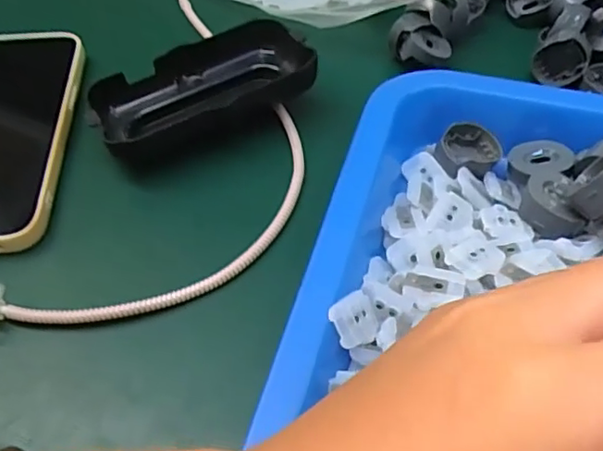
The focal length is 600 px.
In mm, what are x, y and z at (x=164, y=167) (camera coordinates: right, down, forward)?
(-66, -28, 285)

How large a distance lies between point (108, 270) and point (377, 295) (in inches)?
4.73

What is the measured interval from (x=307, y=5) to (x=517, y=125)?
0.519 ft

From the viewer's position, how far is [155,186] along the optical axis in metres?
0.281

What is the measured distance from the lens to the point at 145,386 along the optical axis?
0.215 metres

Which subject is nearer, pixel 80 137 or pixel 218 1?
pixel 80 137

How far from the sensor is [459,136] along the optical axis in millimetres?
283

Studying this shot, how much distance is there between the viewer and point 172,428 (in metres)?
0.206

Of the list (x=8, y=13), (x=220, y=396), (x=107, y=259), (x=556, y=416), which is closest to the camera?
(x=556, y=416)

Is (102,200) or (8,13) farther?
(8,13)

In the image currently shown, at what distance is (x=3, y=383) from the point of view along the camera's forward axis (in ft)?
0.702

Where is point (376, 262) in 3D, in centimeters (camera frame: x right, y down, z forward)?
(3.0, 1.5, 23.7)

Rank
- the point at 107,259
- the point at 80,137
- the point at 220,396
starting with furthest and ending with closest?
the point at 80,137, the point at 107,259, the point at 220,396

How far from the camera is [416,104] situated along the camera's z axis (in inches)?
10.82

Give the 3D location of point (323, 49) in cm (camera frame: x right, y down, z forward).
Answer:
(1.2, -9.9, 33.4)

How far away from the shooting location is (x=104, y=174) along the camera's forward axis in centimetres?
27.8

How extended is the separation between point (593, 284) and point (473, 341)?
0.031 m

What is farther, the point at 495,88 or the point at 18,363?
the point at 495,88

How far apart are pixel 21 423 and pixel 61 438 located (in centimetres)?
1.5

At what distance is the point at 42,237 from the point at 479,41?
0.277 meters

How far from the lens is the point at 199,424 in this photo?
210 mm

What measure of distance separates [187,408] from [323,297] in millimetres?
63

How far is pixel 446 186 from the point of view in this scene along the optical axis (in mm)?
263
